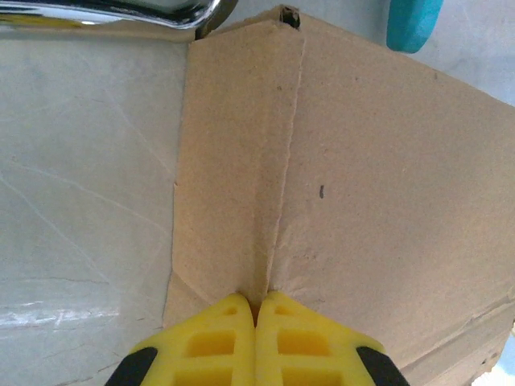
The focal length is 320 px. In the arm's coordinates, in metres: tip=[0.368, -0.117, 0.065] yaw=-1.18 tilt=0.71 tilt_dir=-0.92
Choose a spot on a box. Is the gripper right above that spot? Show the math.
Box: at (362, 177)
Going straight down, the gripper lands at: (216, 284)
Offset right in the picture ≈ 0.046 m
Offset up in the picture ≈ 0.034 m
Picture right, in the arm's axes = (cos(yaw), sin(yaw)) = (cos(-1.18), sin(-1.18)) = (0.381, -0.925)
Picture up, in the arm's axes = (-sin(yaw), cos(yaw)) = (0.925, 0.381)
Move = offset right · picture right + offset up · picture up = 0.046 · (0.381, -0.925) + 0.034 · (0.925, 0.381) = (0.049, -0.030) m
New position = tip + move = (0.368, -0.117) + (0.049, -0.030) = (0.417, -0.147) m
Length of the move = √(0.049² + (-0.030)²) = 0.057 m
Lined up (within 0.02 m)? 0.057 ≥ 0.02, so no
